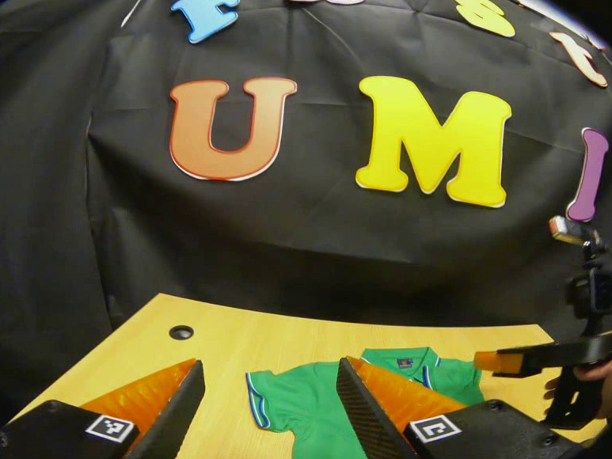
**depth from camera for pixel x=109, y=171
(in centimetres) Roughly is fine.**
41

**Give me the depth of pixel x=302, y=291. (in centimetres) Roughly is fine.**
53

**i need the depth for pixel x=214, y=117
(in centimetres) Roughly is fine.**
41

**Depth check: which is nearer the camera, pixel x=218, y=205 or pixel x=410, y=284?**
pixel x=218, y=205

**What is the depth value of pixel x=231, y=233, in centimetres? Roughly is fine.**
47

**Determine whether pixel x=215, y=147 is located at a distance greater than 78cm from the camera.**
No

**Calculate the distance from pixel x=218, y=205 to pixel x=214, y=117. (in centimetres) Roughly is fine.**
20

